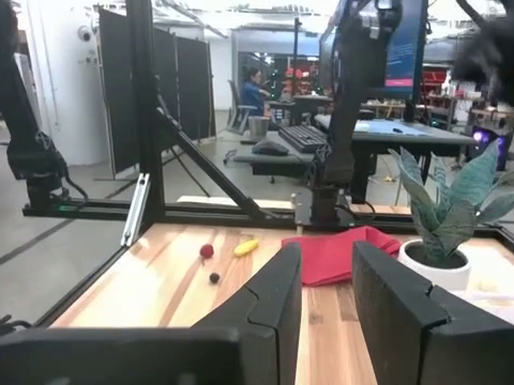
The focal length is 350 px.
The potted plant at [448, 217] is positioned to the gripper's right.
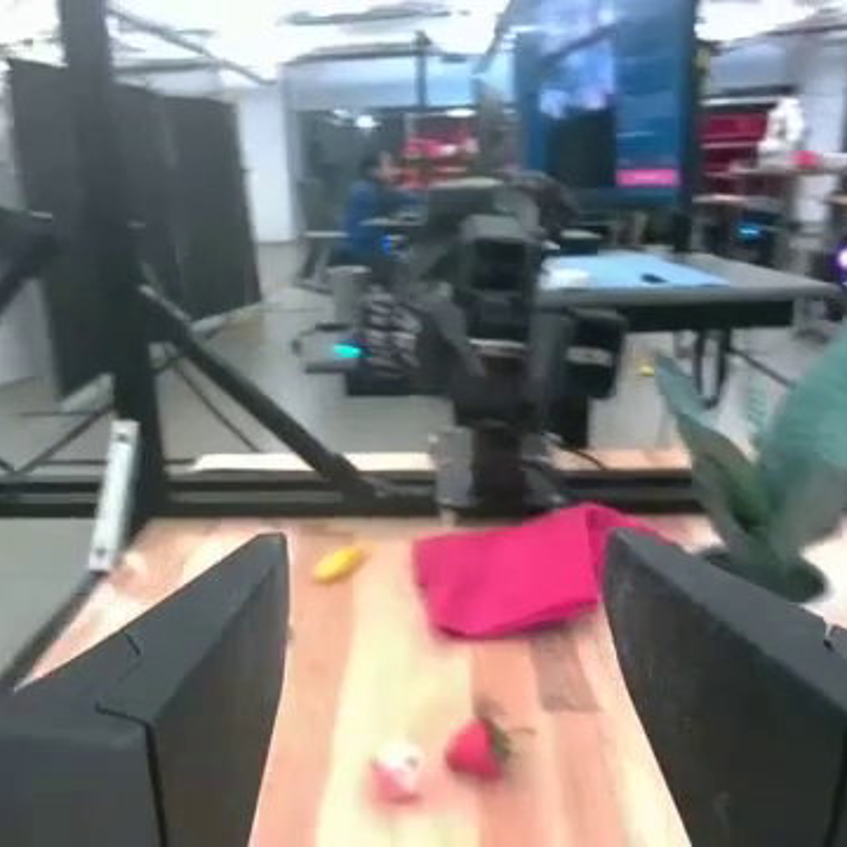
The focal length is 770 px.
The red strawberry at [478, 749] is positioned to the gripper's right.
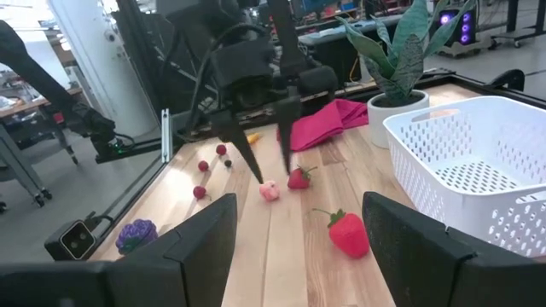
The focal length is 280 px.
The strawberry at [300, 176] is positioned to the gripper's right.
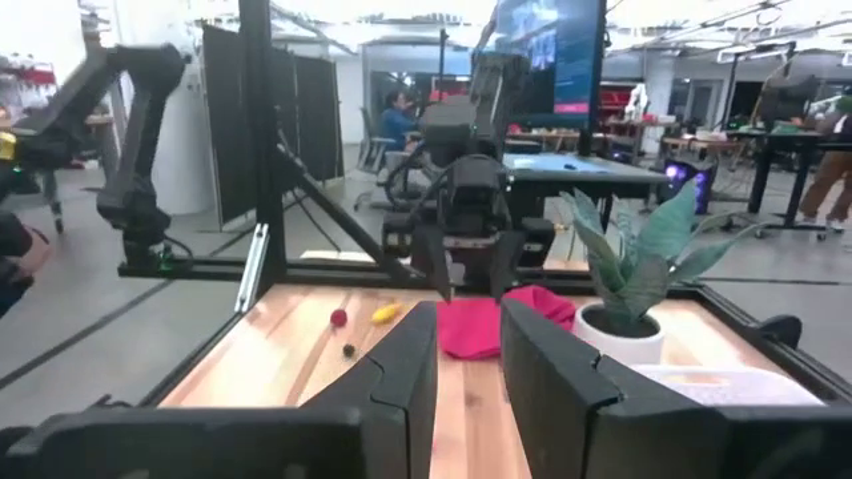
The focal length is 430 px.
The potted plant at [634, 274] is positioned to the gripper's right.
